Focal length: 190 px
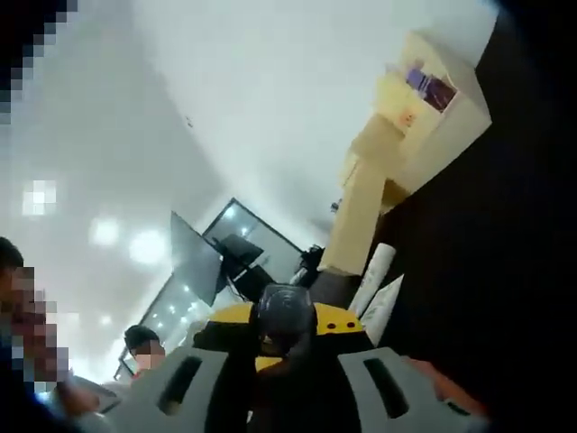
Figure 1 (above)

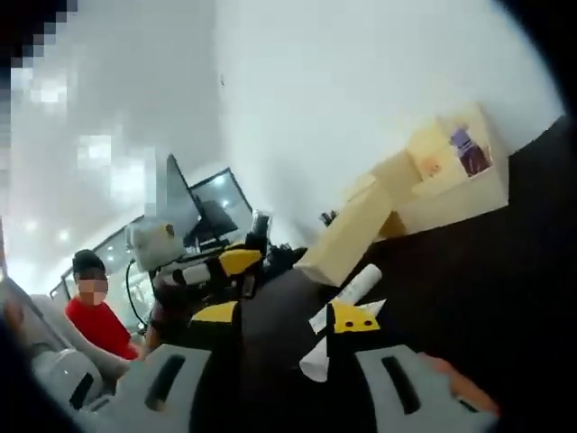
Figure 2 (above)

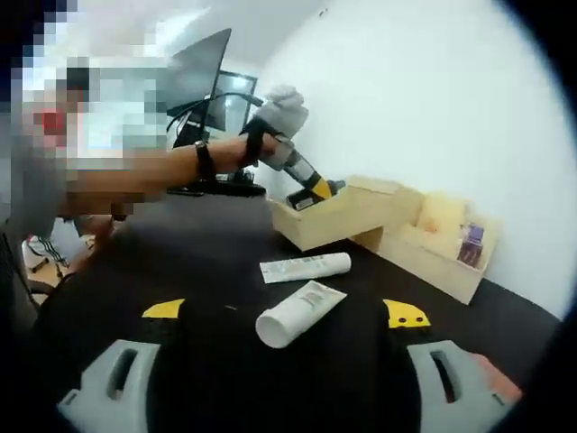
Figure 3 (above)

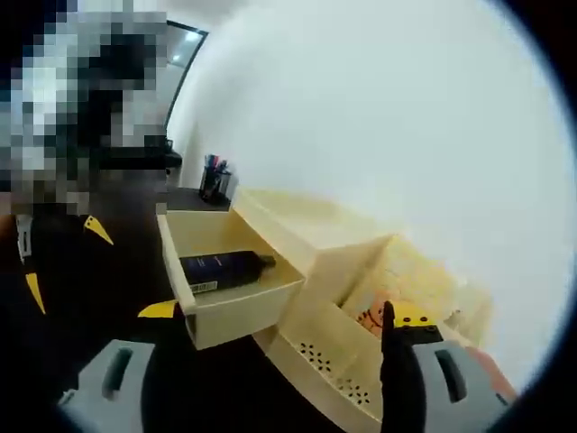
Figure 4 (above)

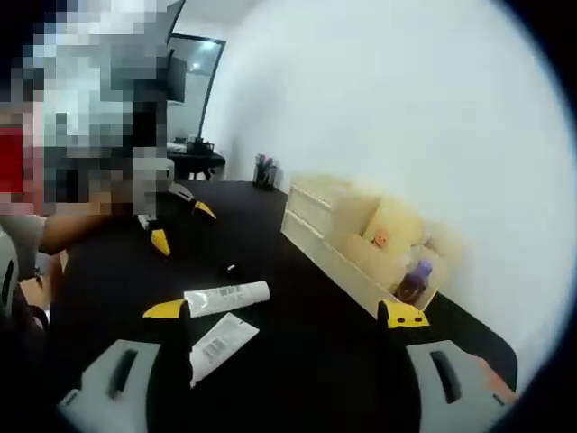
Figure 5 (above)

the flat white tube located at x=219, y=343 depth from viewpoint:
0.15 metres
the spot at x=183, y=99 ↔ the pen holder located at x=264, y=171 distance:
0.97 metres
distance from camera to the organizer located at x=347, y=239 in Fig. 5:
0.37 metres
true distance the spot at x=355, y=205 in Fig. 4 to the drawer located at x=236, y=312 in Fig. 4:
0.29 metres
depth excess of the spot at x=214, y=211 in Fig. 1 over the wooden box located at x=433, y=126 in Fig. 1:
2.65 metres
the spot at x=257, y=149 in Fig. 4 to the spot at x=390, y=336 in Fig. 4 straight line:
0.55 metres
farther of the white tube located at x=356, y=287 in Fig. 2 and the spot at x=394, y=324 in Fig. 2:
the white tube located at x=356, y=287 in Fig. 2
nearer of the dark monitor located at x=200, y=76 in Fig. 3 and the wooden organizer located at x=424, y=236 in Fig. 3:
the wooden organizer
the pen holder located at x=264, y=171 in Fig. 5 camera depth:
0.77 metres
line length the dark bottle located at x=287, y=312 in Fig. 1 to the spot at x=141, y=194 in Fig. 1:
2.22 metres
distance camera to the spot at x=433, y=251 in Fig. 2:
0.19 metres
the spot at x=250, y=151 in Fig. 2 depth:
1.58 metres
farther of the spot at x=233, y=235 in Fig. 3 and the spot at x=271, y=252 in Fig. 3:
the spot at x=233, y=235 in Fig. 3
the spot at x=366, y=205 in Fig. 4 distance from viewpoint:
0.31 metres
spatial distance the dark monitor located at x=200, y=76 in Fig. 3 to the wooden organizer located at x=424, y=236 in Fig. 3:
0.89 metres
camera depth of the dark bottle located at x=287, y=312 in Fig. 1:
0.10 metres
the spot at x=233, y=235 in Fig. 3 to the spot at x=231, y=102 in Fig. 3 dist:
2.58 metres
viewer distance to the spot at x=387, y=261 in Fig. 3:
0.31 metres
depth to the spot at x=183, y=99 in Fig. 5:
1.05 metres
